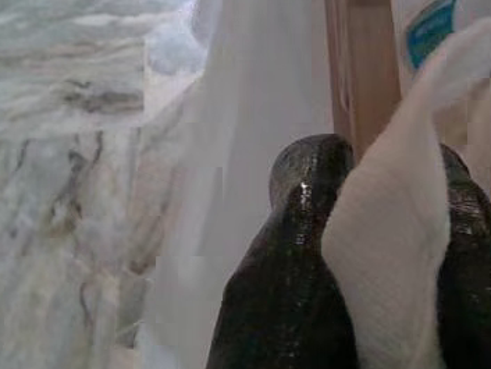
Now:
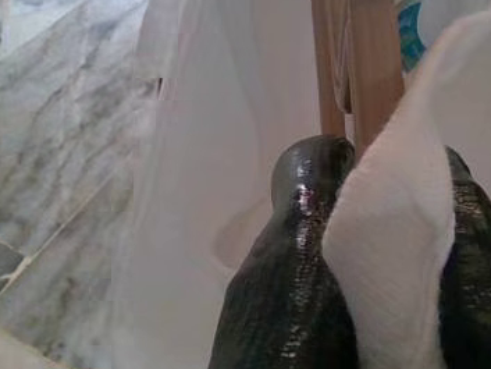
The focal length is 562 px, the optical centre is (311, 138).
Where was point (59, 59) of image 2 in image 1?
[192, 119]
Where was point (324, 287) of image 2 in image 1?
on the gripper
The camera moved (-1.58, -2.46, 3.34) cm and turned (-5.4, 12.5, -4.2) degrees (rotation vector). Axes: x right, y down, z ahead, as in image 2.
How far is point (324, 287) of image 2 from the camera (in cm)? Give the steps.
In image 1: it moves with the camera, so can't triangulate
Estimated depth ≈ 5.8 cm
